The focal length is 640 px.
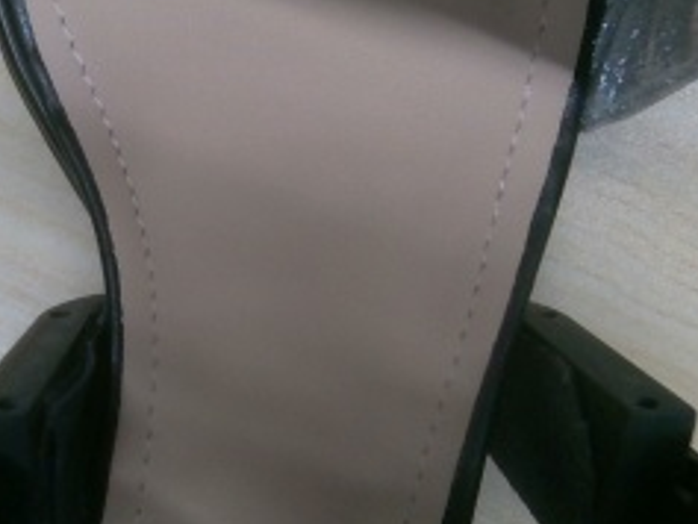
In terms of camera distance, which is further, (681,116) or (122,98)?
(681,116)

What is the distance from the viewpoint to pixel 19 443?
2.34 inches

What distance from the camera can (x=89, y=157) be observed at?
0.072 m

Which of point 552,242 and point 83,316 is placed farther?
point 552,242

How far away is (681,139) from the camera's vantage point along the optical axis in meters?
0.108

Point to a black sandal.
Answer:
(307,236)

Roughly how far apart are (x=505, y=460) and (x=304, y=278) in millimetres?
40

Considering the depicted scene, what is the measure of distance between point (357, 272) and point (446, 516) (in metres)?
0.033

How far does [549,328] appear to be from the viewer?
0.088 meters

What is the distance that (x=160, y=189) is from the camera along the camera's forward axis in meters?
0.074

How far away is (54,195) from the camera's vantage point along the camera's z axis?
0.322 feet

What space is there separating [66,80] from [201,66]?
0.016 metres

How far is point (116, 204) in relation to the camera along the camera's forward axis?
7.3 cm

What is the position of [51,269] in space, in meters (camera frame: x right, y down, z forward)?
(-0.049, 0.001, 0.101)

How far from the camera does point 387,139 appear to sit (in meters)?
0.076

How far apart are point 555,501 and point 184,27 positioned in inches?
2.81

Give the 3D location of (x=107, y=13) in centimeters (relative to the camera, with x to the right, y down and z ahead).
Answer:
(-2.8, -2.9, 7.2)
